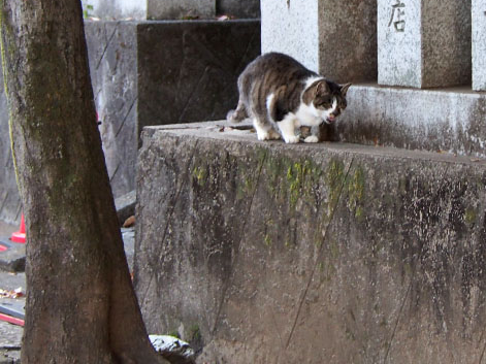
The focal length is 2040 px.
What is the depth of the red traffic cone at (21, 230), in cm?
2084.4
